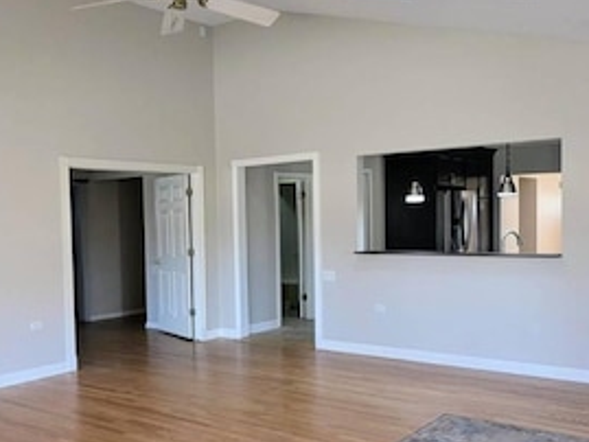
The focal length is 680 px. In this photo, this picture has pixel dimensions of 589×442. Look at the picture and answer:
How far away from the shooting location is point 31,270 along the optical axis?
6.19 meters

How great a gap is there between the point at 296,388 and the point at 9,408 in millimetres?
2361

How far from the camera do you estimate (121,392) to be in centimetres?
575

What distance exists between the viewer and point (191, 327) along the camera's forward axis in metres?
8.20

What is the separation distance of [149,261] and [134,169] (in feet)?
6.19

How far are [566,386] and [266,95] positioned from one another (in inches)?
171

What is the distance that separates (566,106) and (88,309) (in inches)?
272

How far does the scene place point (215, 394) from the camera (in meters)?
5.66

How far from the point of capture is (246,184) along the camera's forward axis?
8.46 m

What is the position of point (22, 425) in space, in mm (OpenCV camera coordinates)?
(-1990, 1501, 4811)

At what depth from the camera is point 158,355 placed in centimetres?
730

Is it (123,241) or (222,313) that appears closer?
(222,313)

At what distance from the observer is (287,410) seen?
5175 millimetres

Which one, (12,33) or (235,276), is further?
(235,276)

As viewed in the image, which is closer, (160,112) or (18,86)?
(18,86)

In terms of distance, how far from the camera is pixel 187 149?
7878mm

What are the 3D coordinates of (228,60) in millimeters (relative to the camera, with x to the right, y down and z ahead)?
(-795, -1884, 8121)

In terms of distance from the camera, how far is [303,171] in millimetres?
9335

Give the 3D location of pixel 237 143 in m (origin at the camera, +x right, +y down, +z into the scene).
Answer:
(-0.69, -0.90, 8.08)

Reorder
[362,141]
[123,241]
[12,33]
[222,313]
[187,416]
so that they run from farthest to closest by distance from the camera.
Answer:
[123,241] > [222,313] > [362,141] > [12,33] > [187,416]

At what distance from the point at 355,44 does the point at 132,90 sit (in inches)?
93.4

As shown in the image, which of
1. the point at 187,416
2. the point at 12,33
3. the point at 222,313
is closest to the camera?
the point at 187,416

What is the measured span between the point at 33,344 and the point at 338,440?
3.27m
